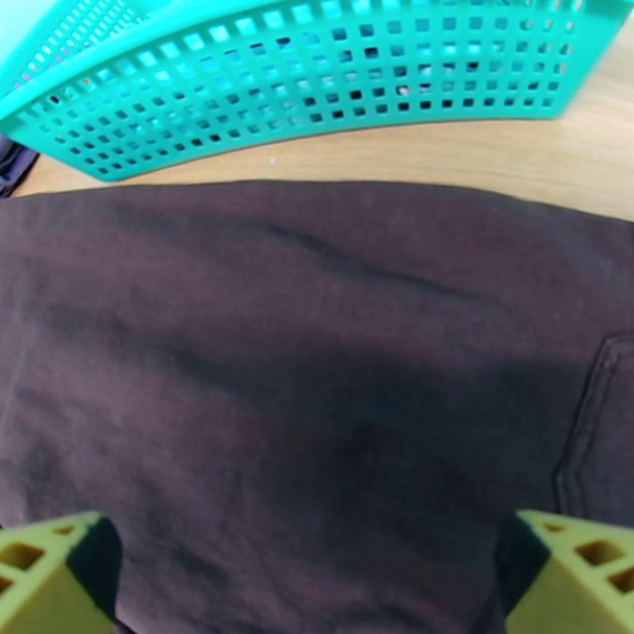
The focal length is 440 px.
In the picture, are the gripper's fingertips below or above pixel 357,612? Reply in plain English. The gripper's fingertips appear above pixel 357,612 in the picture.
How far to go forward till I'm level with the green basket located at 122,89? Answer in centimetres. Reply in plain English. The gripper's remaining advance to be level with the green basket located at 122,89 is 12.8 centimetres.
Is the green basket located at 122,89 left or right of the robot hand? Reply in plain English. To center on the green basket located at 122,89, the arm must translate left.
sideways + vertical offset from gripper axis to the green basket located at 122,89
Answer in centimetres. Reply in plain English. To line the gripper up with the green basket located at 122,89 in its own frame, it should move 8.3 centimetres left and 10.5 centimetres up.
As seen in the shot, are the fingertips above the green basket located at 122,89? No.
